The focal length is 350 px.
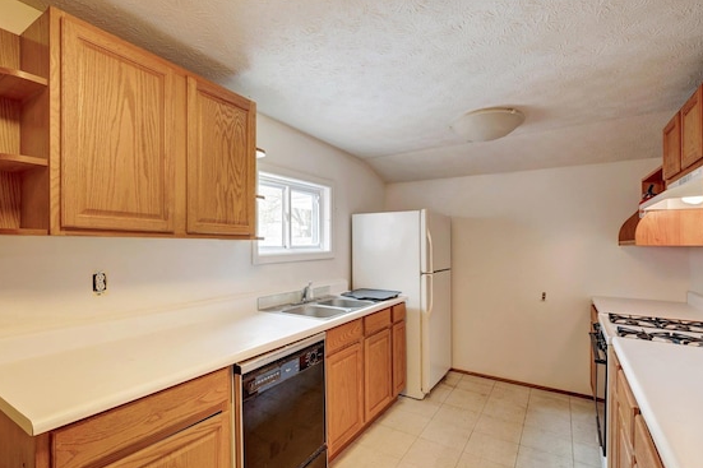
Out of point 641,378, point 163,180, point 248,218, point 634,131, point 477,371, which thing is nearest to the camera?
point 641,378

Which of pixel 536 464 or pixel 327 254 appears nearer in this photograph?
pixel 536 464

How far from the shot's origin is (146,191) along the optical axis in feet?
4.68

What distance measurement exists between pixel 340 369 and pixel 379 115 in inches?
67.3

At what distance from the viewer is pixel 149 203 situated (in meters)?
1.44

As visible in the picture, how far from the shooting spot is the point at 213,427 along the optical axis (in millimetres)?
1302

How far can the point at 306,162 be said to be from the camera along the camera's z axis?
9.30 ft

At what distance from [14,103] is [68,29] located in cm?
39

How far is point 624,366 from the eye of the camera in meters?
1.39

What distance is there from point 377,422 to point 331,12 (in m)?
2.61

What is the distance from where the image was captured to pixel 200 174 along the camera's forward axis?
5.42 ft

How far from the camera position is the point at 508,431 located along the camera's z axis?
2.51m

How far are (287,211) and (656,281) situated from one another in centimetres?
302

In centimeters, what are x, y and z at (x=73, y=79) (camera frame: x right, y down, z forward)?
(-98, -54, 121)

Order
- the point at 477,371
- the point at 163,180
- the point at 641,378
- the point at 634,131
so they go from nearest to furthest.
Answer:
the point at 641,378, the point at 163,180, the point at 634,131, the point at 477,371

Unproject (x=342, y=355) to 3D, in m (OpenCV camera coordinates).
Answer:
(-0.06, 0.76, 2.16)

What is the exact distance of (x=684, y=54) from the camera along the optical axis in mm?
1671

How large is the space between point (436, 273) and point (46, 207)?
2.77 m

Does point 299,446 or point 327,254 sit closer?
point 299,446

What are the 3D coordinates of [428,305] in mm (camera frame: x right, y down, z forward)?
(651, 617, 2980)

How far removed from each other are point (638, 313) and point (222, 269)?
2768 mm

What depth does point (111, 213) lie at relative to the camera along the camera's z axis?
4.30 ft

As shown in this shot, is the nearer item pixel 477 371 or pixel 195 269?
pixel 195 269
